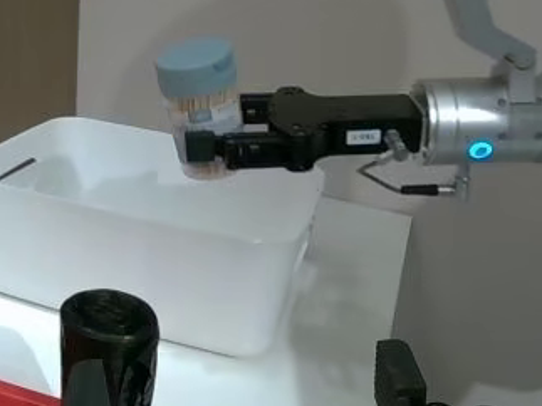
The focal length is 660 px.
Is the white box seen at (145,249) less than 700 millimetres from the camera? True or false? true
Is the point at (200,111) less than 900 millimetres from the camera? True or false? true
Is the point at (10,135) less than 520 millimetres from the camera? True or false? false
